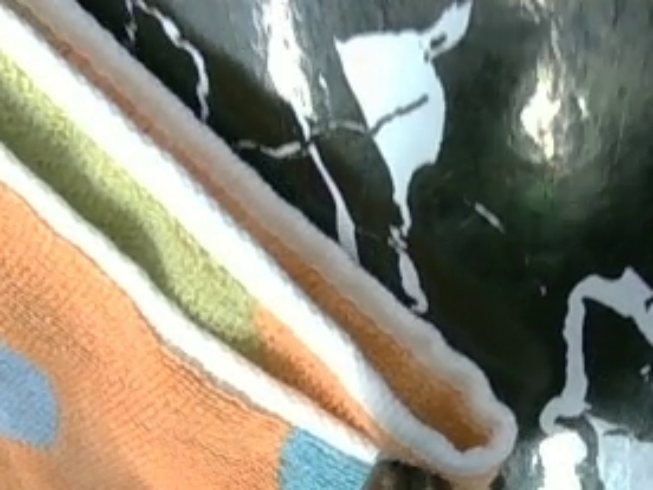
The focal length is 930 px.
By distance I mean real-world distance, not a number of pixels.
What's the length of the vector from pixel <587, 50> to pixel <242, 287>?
I get 60 mm.
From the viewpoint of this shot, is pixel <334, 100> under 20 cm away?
Yes
